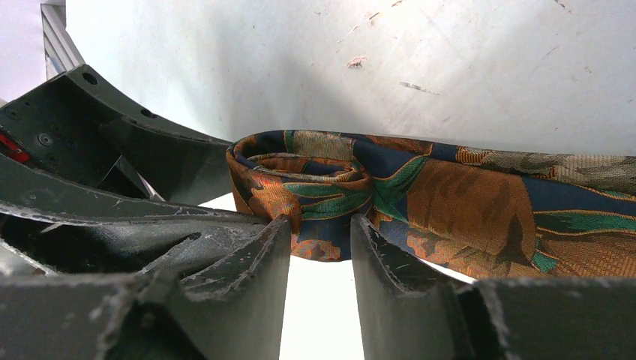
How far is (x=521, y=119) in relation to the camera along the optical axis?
11.6 cm

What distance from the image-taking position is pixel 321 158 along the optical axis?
0.162 m

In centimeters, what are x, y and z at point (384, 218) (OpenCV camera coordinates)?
(3.1, 1.9, 15.8)

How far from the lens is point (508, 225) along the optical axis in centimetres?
11.5

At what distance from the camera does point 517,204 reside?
0.366 feet

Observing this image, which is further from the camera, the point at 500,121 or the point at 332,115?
the point at 332,115

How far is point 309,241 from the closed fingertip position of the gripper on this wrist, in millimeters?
13

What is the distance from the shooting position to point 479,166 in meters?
0.122

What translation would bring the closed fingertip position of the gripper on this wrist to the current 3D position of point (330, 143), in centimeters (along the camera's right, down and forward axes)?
(0.6, -3.6, 1.4)

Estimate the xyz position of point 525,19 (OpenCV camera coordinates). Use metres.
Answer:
(0.069, -0.054, 0.107)

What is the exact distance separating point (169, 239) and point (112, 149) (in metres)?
0.080

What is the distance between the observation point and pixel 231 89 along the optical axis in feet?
0.713

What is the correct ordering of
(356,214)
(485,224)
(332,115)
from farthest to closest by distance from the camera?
(332,115) > (356,214) > (485,224)

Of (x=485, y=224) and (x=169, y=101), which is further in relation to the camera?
(x=169, y=101)

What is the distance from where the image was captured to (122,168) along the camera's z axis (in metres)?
0.193

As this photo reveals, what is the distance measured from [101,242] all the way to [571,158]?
18.4cm

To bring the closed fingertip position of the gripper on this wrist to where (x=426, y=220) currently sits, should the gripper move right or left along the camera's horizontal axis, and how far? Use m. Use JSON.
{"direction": "right", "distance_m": 0.046}

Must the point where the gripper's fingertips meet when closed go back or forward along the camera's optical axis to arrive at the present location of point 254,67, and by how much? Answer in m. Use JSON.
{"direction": "forward", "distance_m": 0.048}

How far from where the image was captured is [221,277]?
3.06 inches

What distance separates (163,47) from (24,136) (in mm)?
146

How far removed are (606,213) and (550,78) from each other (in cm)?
4.7

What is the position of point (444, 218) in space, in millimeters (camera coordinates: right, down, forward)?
(50, 15, 130)

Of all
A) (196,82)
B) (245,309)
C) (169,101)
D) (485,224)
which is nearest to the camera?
(245,309)

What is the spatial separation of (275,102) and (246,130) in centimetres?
3.6

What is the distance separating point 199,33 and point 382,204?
6.96 inches

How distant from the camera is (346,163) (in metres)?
0.156

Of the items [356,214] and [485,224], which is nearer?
[485,224]
